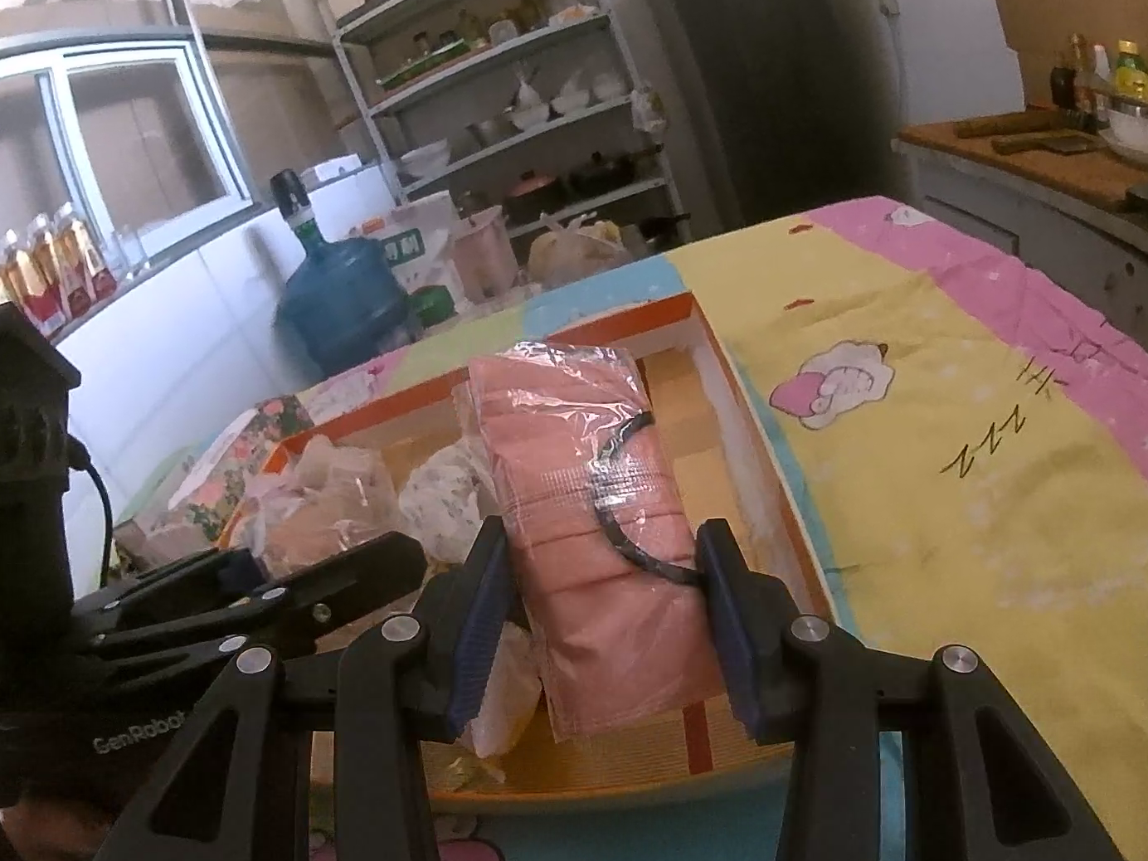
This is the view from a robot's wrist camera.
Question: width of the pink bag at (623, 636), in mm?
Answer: 38

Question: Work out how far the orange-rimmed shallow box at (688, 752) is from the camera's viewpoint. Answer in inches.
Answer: 4

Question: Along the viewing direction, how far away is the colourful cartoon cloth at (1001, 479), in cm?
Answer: 14

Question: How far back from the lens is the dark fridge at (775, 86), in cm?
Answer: 143

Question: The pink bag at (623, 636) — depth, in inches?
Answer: 4

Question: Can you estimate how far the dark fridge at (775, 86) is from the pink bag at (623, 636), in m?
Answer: 1.81

